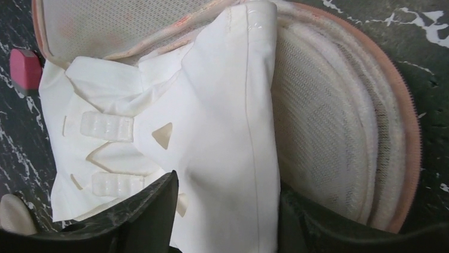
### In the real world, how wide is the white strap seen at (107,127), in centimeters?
1.9

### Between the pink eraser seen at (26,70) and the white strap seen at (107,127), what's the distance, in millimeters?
215

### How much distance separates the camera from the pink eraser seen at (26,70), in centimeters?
31.4

